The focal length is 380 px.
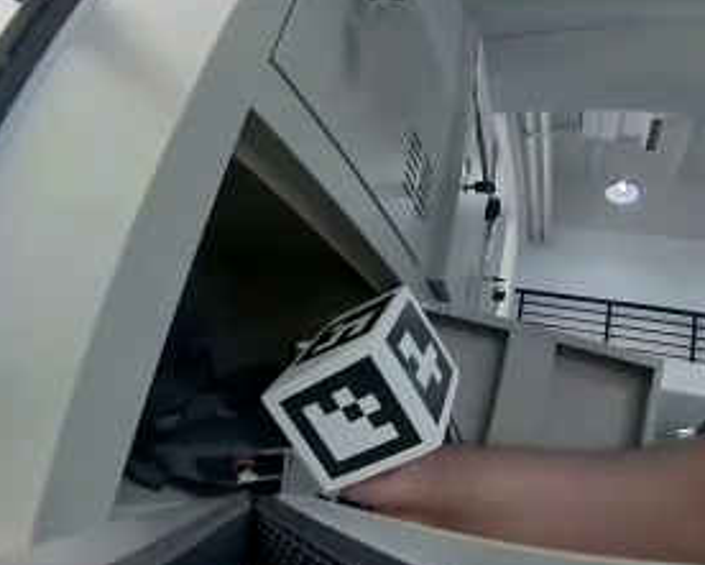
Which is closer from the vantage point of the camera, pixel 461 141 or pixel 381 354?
pixel 381 354

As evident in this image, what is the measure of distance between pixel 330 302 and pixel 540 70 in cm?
168.1

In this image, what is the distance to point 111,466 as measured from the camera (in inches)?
4.29

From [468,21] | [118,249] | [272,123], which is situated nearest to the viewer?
[118,249]

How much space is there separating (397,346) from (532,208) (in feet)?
22.463

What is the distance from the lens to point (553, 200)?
6.163 metres

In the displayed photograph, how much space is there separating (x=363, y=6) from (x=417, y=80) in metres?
0.112

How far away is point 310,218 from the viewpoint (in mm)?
252

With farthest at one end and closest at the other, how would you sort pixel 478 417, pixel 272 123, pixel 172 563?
pixel 478 417, pixel 272 123, pixel 172 563

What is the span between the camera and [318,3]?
0.206 meters

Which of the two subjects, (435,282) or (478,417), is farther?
(435,282)

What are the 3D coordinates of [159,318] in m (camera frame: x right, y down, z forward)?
(-0.069, 0.013, 0.127)

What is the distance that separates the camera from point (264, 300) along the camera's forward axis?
448mm

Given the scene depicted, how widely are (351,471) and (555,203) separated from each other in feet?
22.847

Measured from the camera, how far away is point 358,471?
180 millimetres

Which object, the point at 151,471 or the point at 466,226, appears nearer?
the point at 151,471

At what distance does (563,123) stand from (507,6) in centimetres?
392.9

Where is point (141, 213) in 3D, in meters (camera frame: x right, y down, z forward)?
(-0.071, -0.025, 0.118)

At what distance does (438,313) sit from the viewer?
0.364 metres

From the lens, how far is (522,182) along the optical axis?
578.8 centimetres

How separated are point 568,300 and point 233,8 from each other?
711.1 cm

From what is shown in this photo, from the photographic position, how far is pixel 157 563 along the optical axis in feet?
0.188

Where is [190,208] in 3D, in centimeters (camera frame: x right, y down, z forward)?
(-6.0, -2.9, 13.7)
